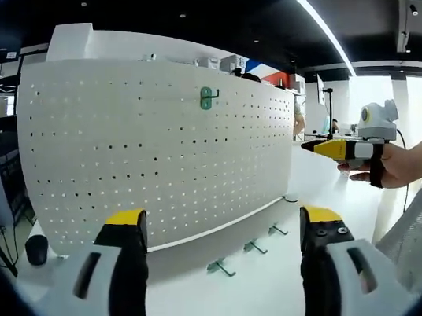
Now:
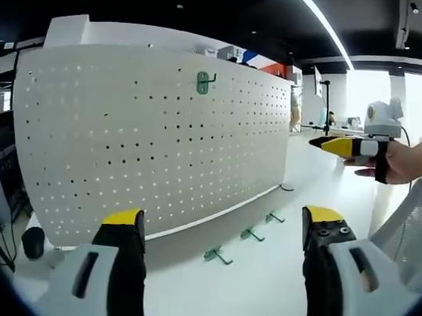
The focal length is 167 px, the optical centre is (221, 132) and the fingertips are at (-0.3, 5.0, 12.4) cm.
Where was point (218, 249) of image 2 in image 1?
[220, 262]
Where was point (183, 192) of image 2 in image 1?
[186, 206]
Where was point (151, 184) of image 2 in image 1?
[155, 198]
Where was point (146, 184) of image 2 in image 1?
[151, 198]
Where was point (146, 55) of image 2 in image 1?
[149, 70]
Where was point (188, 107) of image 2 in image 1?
[192, 123]
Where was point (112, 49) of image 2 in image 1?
[115, 64]
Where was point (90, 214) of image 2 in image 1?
[94, 226]
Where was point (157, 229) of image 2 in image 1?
[160, 241]
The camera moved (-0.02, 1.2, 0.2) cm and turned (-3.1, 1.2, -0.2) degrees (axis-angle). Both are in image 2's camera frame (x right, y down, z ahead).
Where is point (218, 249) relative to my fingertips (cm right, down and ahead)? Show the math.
Match in image 1: (220, 262)
Lens distortion: too large to triangulate
Depth ≈ 26.4 cm
Right of the camera ≈ -0.7 cm
Down from the camera ≈ 22.6 cm
Offset = (right, down, depth) - fingertips = (-0.7, 22.6, 26.4) - (-0.3, 5.0, 12.4) = (-0.4, 17.6, 14.0) cm
Between the fingers? no
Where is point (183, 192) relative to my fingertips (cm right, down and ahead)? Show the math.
Match in image 1: (186, 206)
Lens distortion: small
With the camera's turn undone = (186, 206) rotated by (3.1, -1.2, 0.2) degrees = (183, 196)
Parallax in y = 196 - 192 = 4 px, too small to triangulate
Depth ≈ 31.9 cm
Right of the camera ≈ -7.9 cm
Down from the camera ≈ 12.3 cm
Offset = (right, down, depth) - fingertips = (-7.9, 12.3, 31.9) - (-0.3, 5.0, 12.4) = (-7.6, 7.3, 19.5) cm
Between the fingers? no
